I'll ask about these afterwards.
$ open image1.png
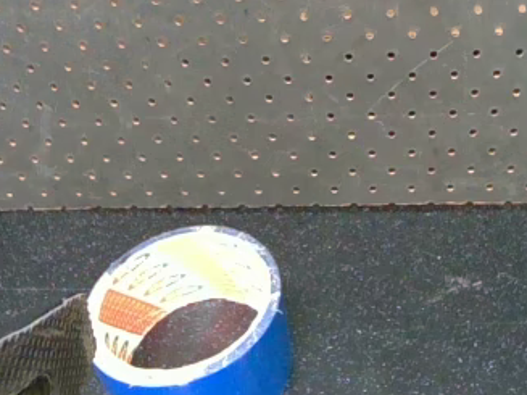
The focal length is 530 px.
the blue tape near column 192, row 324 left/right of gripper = left
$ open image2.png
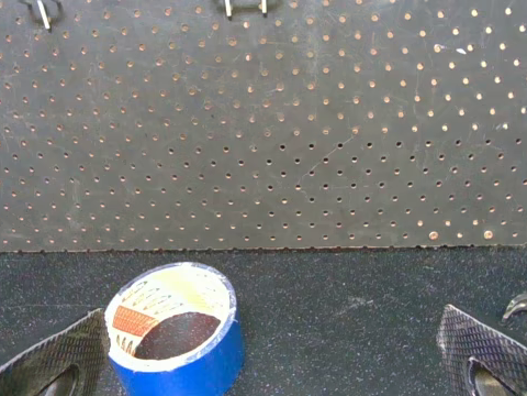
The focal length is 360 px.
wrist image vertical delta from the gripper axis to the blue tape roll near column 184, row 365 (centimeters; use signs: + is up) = -10.6
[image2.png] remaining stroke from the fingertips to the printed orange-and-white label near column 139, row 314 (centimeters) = 12.0
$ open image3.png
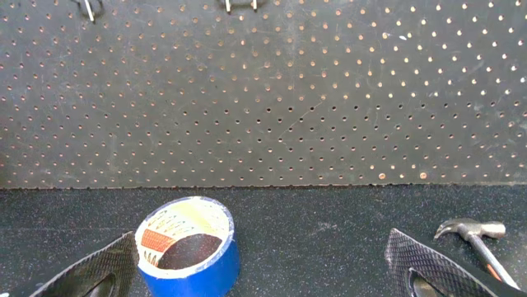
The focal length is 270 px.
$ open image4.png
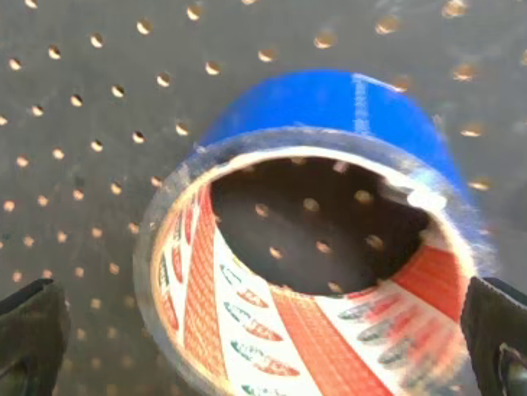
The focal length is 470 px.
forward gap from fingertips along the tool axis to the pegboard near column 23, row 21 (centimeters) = 8.6
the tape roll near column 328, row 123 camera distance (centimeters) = 10.3
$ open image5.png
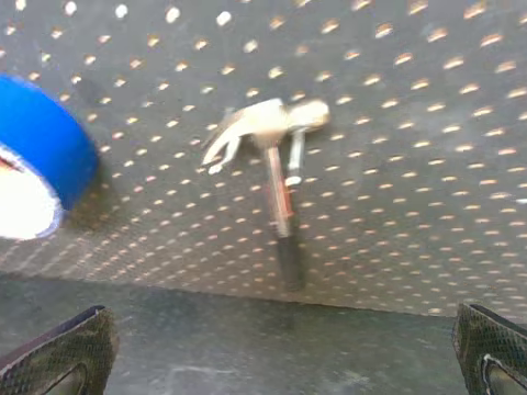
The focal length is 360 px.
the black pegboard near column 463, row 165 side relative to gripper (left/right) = right
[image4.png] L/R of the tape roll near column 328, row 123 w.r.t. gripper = right
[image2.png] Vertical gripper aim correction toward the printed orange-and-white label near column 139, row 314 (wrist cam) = down
